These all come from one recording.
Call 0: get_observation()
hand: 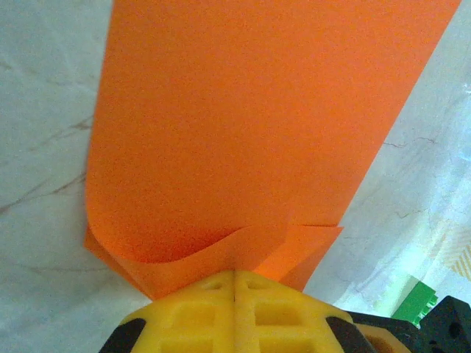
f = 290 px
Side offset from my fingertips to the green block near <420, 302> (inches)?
8.7 inches to the right.

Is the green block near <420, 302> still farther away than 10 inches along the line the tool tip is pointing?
No.

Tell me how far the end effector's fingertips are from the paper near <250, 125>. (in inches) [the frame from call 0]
2.1 inches.

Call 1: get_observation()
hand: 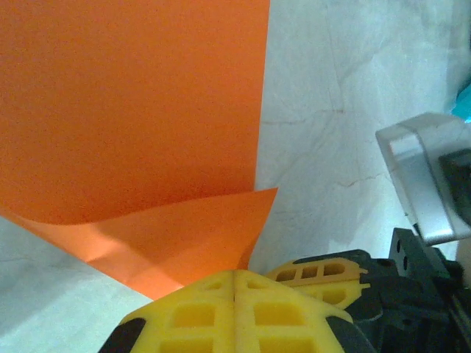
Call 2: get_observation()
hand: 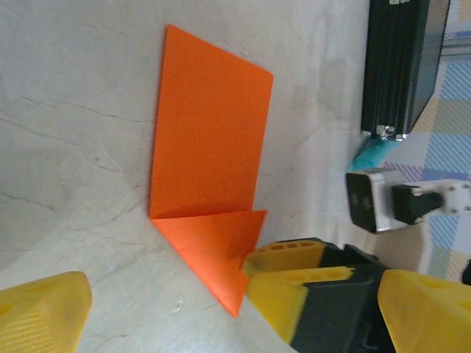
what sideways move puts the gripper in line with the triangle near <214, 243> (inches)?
0.5 inches to the left.

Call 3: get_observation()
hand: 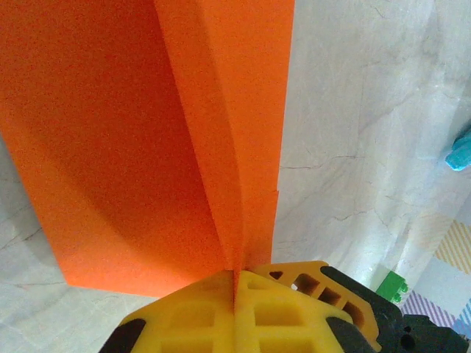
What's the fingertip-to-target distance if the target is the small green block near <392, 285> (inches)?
14.4 inches.

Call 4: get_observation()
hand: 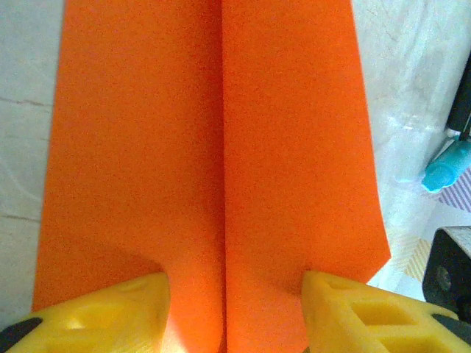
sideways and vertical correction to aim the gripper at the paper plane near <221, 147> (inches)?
0.1 inches to the left; 1.6 inches up.

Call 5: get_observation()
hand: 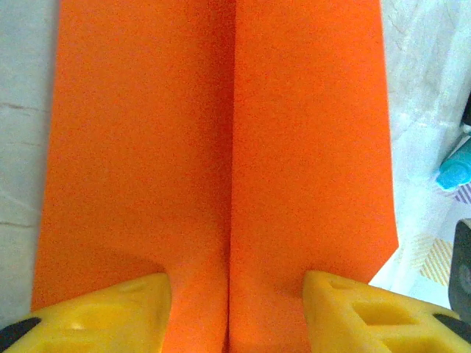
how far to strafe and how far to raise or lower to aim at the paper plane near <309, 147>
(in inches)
0.9 inches to the right; 1.6 inches up.

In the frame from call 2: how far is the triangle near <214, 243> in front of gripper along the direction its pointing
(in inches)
3.3 inches.

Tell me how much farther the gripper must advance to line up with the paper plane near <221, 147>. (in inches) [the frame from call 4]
0.7 inches.

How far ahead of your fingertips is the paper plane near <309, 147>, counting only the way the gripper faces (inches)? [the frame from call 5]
0.6 inches.

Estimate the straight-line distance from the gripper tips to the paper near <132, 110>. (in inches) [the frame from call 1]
2.7 inches.

